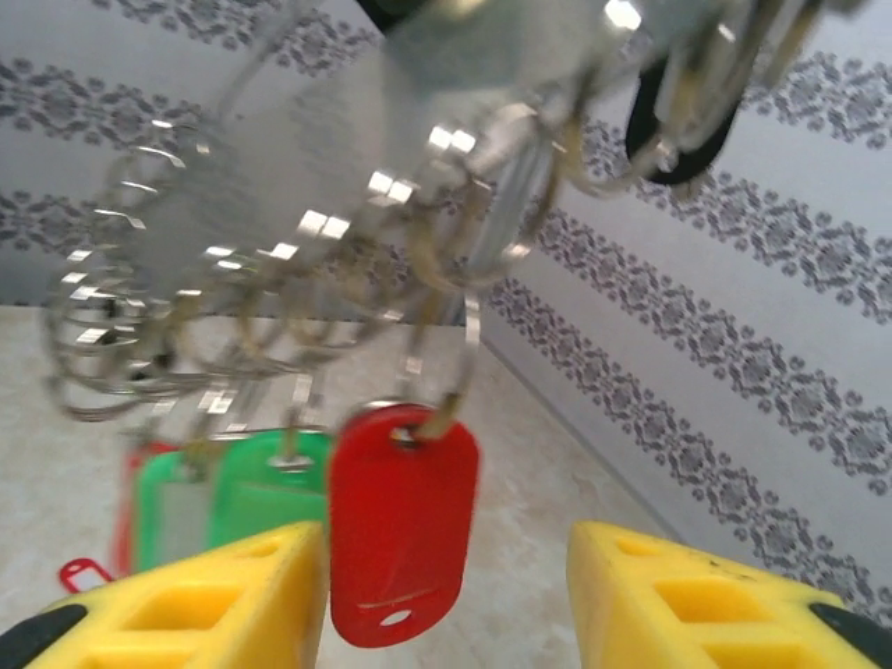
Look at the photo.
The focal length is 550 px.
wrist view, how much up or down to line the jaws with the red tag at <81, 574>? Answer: down by 0.226 metres
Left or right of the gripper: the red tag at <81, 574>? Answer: left
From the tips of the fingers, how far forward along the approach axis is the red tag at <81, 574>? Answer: 0.190 metres
